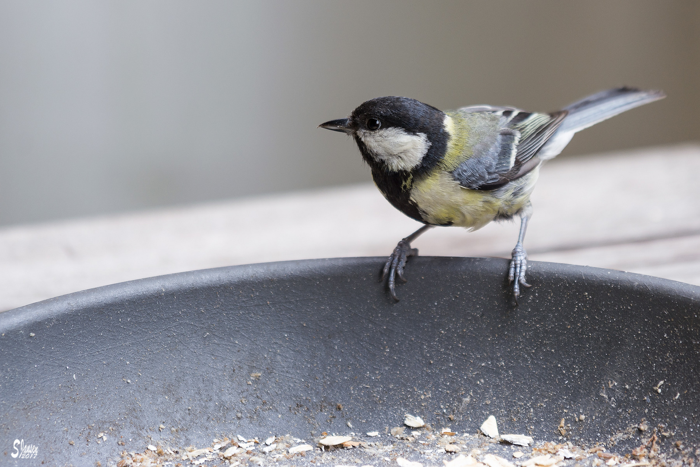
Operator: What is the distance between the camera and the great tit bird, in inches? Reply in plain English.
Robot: The camera is 14.3in from the great tit bird.
